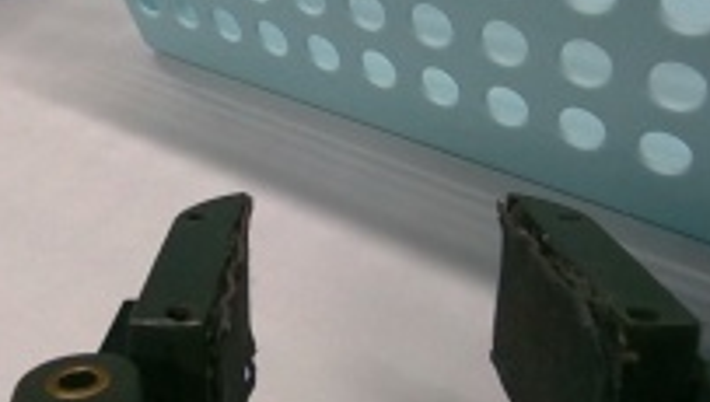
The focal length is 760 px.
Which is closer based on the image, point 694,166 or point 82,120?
point 694,166

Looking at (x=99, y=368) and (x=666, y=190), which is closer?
(x=99, y=368)

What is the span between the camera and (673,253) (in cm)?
14.7

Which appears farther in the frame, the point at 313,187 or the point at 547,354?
the point at 313,187

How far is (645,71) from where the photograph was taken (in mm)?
125

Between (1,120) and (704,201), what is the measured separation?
7.13 inches

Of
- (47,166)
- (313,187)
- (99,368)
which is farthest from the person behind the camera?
(47,166)

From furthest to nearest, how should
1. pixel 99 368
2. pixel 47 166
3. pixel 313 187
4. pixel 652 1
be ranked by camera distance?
pixel 47 166 → pixel 313 187 → pixel 652 1 → pixel 99 368

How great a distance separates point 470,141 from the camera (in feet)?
0.54

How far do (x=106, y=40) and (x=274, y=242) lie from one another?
4.19 inches

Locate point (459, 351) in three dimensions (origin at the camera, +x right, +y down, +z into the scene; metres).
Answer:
(0.019, 0.028, 0.141)

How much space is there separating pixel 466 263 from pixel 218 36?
0.285 ft

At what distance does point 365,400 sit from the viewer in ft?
0.45

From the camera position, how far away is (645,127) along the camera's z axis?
13.3cm

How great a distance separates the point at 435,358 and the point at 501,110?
0.05 m

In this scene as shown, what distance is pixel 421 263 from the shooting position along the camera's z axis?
0.15m

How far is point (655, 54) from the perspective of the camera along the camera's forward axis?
121 mm

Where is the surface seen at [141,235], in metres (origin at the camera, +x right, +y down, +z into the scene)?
(-0.049, 0.008, 0.173)

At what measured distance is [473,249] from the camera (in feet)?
0.51

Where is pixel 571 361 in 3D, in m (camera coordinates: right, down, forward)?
(0.022, 0.017, 0.079)

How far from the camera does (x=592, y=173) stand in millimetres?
149

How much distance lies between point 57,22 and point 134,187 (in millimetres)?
91
